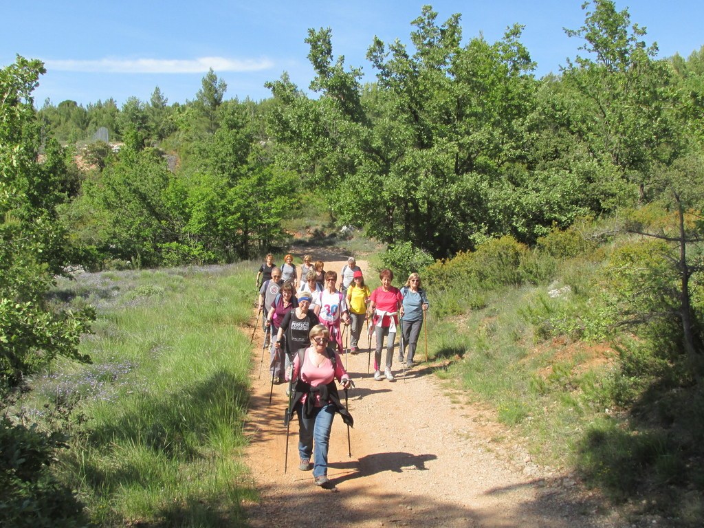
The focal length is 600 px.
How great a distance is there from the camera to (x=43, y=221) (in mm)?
6934

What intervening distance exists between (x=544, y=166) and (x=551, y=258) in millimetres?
7695

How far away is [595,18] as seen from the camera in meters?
22.0

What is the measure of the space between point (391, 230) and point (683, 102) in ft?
44.2

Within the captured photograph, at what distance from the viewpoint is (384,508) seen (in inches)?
231

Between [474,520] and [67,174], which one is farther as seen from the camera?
[67,174]

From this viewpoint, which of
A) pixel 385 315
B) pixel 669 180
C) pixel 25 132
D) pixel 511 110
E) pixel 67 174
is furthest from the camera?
pixel 67 174

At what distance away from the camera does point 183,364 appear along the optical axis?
9.84 meters

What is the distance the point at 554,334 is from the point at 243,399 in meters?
5.04

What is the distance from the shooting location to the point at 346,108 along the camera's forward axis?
778 inches

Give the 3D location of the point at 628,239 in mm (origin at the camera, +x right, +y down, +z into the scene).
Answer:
(6168, -544, 13336)

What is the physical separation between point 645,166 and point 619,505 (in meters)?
17.9

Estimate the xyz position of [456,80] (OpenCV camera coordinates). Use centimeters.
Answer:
(325, -570, 1855)

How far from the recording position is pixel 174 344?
1140 centimetres

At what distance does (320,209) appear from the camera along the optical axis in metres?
40.0

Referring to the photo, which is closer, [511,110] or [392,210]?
[392,210]

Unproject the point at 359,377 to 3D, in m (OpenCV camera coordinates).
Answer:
(0.13, 2.06, 10.82)

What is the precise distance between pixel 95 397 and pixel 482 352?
20.7ft

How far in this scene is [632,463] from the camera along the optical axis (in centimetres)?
571

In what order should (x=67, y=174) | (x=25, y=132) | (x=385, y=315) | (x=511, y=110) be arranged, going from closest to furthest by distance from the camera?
(x=25, y=132), (x=385, y=315), (x=511, y=110), (x=67, y=174)

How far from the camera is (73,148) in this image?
44875mm

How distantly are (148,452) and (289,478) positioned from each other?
5.01 feet

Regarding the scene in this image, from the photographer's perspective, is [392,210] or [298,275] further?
[298,275]
